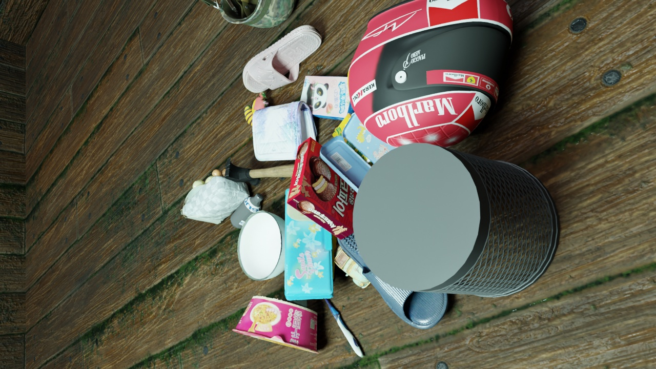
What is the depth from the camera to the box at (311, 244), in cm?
96.8
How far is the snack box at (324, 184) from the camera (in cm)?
88.4
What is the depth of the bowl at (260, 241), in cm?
106.0
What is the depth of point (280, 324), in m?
0.908
